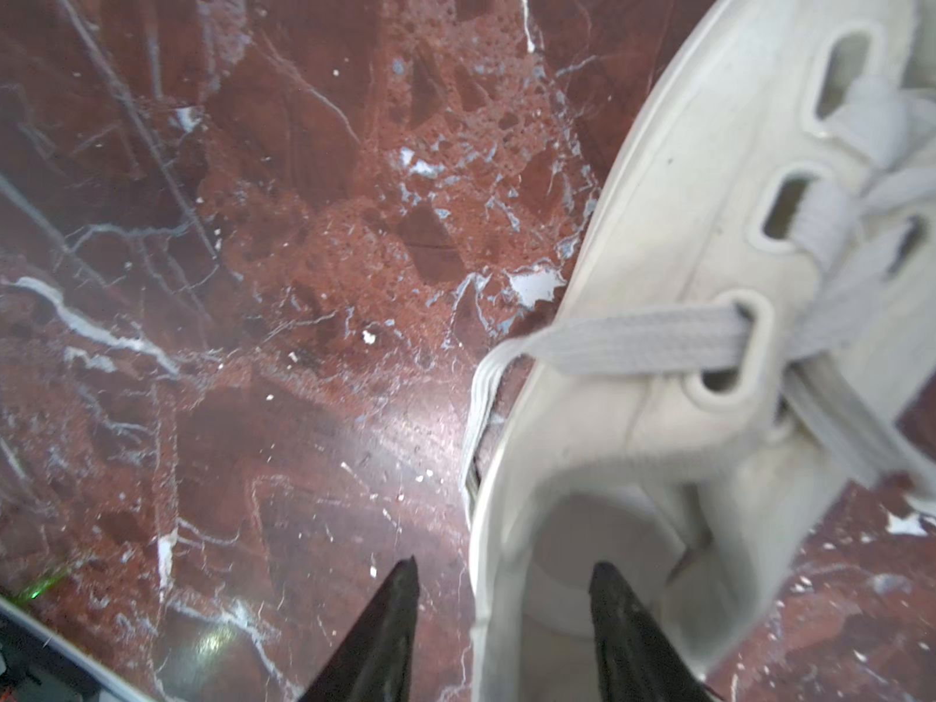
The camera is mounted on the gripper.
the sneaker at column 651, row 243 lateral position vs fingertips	4.1 cm right
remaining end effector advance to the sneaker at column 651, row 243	4.1 cm
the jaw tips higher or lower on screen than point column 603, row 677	higher
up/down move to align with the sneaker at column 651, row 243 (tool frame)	6.5 cm up
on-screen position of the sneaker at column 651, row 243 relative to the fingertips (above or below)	above
